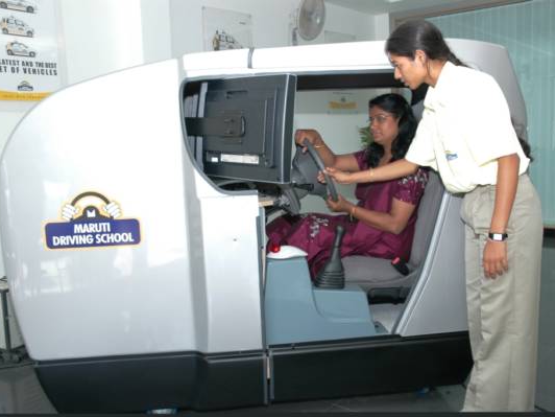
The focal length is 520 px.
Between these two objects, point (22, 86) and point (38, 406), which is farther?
point (22, 86)

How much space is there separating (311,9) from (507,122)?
4.07m

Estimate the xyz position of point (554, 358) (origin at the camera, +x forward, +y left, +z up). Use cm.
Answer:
(266, -143, -77)

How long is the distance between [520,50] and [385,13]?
1.71 m

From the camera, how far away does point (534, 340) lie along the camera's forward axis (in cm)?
180

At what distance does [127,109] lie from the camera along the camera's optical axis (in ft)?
6.14

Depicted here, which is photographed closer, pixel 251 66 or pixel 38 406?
pixel 251 66

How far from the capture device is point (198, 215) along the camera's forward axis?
74.0 inches

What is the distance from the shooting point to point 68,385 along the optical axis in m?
1.93

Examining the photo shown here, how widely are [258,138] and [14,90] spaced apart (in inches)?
93.3

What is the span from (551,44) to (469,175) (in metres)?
4.87

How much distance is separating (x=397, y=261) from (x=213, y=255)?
916 mm

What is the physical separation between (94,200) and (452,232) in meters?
1.35

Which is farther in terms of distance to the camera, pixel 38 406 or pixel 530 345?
pixel 38 406

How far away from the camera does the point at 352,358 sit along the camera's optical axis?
206 centimetres

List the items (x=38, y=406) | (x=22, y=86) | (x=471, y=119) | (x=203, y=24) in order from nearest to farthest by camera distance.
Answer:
(x=471, y=119) → (x=38, y=406) → (x=22, y=86) → (x=203, y=24)

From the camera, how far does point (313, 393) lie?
2050mm

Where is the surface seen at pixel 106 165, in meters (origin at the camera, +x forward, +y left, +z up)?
(1.87, 0.61, 0.15)

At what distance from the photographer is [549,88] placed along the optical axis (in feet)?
18.7

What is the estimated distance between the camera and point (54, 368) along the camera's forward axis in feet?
6.28

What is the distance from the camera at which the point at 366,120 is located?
654 cm

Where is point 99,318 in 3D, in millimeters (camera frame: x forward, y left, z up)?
(1913, 647, -399)

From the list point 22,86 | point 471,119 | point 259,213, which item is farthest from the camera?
point 22,86
